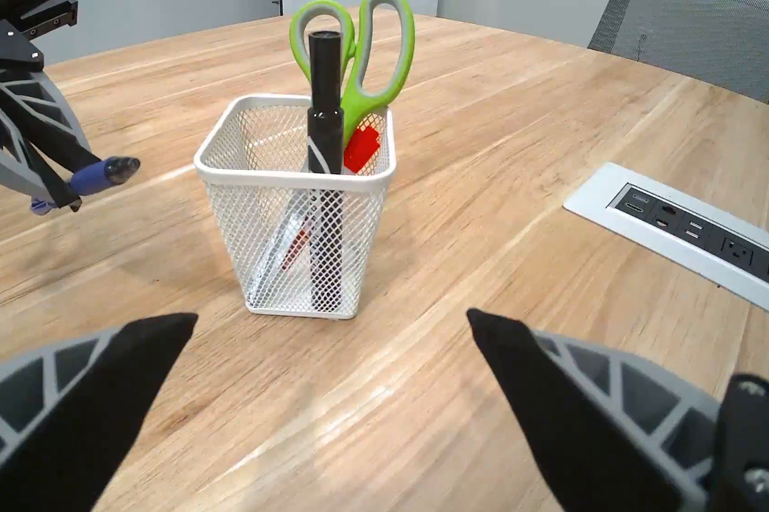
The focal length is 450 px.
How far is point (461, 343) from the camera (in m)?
0.257
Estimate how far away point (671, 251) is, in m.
0.321
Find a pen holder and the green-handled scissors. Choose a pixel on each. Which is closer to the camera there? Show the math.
Pen holder: at (297, 229), depth ≈ 22.3 cm
Green-handled scissors: at (358, 103), depth ≈ 25.7 cm
Comparison: 22.3 < 25.7
Closer: pen holder
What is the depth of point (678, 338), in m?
0.253
